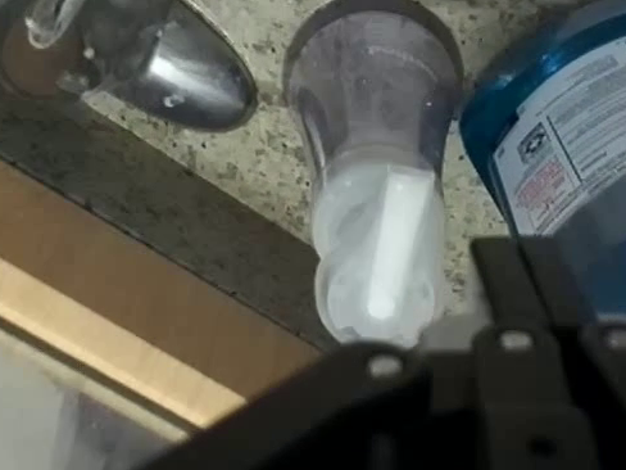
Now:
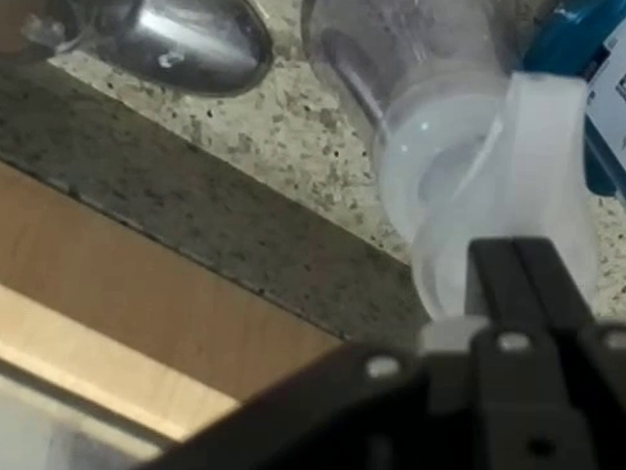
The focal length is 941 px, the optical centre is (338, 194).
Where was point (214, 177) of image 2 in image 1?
[204, 198]
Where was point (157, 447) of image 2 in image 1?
[142, 410]
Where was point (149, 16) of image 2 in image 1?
[157, 65]
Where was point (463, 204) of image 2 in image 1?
[366, 233]
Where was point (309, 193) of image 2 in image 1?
[284, 215]
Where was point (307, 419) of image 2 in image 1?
on the gripper
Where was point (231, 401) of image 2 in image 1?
[199, 374]
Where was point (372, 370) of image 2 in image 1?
on the gripper
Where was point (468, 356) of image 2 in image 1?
on the gripper
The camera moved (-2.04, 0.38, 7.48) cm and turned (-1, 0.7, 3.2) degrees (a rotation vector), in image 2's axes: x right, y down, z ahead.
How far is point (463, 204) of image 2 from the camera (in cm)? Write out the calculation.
Same point in image 1: (366, 233)
Lens distortion: small
Corrected for the turn = (366, 233) rotated by (1, -0.7, -3.2) degrees = (356, 215)
Parallax in x = 356 - 463 = -107 px
Pixels from centre = 356 - 338 = 18 px
Depth = (focal length * move right - pixels from centre * move ahead) / parallax = (941 * (-2.04) - 18 * 7.48) / (-107) = (-1919.64 - 134.64) / (-107) = -2054.28 / (-107) = 19.2 cm
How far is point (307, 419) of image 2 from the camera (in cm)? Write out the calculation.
Same point in image 1: it moves with the camera, so can't triangulate
Depth ≈ 10.9 cm
